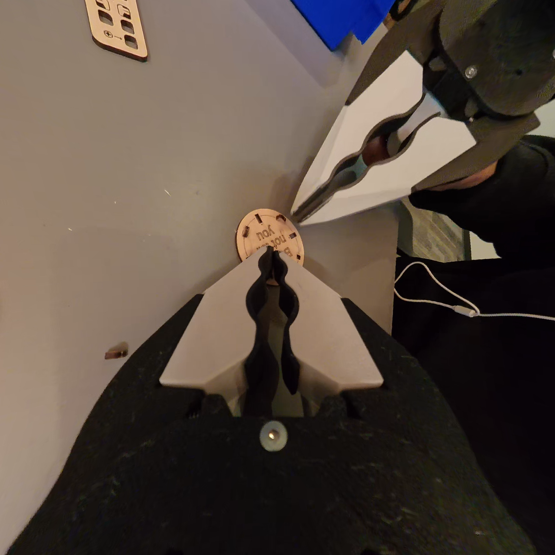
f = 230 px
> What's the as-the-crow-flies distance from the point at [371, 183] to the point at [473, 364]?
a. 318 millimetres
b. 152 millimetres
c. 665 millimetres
b. 152 millimetres
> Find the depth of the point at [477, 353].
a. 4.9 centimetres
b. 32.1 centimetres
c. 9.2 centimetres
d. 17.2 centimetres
d. 17.2 centimetres
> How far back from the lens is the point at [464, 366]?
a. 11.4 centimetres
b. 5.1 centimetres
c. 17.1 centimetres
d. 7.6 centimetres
c. 17.1 centimetres
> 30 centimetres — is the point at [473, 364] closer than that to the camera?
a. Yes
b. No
a. Yes
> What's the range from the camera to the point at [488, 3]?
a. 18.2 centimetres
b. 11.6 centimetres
b. 11.6 centimetres
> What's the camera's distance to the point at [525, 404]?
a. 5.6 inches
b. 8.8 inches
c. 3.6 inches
a. 5.6 inches
